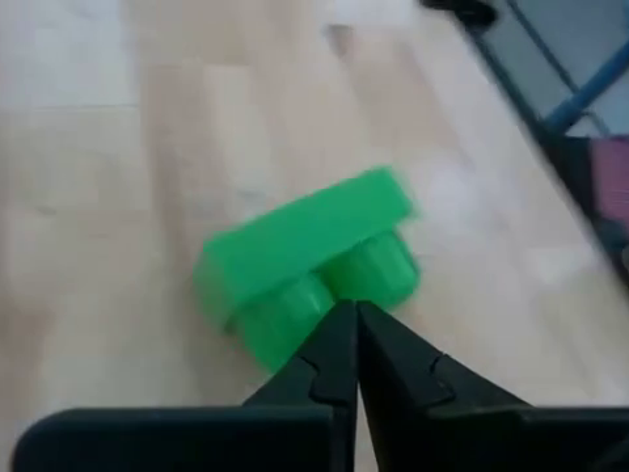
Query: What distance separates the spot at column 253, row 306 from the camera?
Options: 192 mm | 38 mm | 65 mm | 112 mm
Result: 112 mm
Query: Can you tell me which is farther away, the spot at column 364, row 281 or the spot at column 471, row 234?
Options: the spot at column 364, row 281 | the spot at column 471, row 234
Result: the spot at column 471, row 234
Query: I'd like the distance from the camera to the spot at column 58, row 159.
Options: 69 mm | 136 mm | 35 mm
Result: 136 mm
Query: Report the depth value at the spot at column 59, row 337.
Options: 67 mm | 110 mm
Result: 110 mm
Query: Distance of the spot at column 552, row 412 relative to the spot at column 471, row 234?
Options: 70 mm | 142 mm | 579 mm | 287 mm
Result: 142 mm
